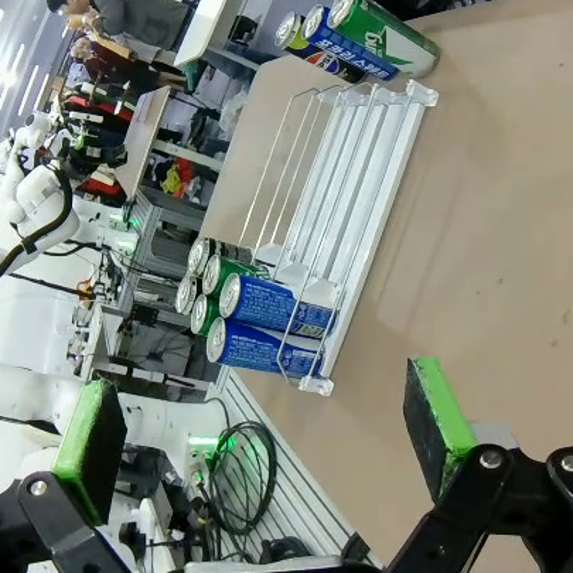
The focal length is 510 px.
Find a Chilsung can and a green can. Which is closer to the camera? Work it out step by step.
Chilsung can: at (261, 303), depth ≈ 55.7 cm
Green can: at (220, 268), depth ≈ 62.0 cm
Depths: 55.7 < 62.0
Answer: Chilsung can
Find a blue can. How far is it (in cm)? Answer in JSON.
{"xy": [314, 21], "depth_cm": 60.6}
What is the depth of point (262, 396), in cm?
73.2
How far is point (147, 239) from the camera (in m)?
2.626
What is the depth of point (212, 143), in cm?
400.1
